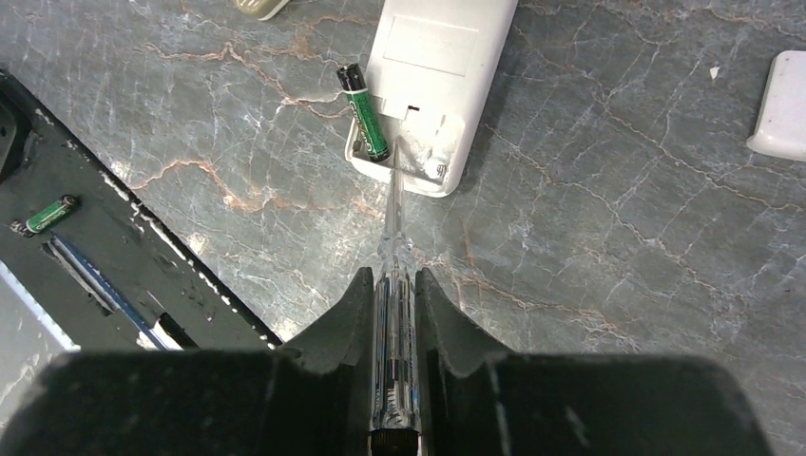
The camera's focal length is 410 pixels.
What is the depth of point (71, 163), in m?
0.269
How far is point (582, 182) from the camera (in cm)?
17.3
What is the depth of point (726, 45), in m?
0.152
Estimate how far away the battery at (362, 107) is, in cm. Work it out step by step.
Actual size ≈ 4.1 cm
Endpoints: (346, 66), (383, 159)
Apparent size = √((383 − 346)² + (159 − 66)²) = 100 px
Depth = focal length × actual size / apparent size = 410 × 4.1 / 100 = 16.8 cm
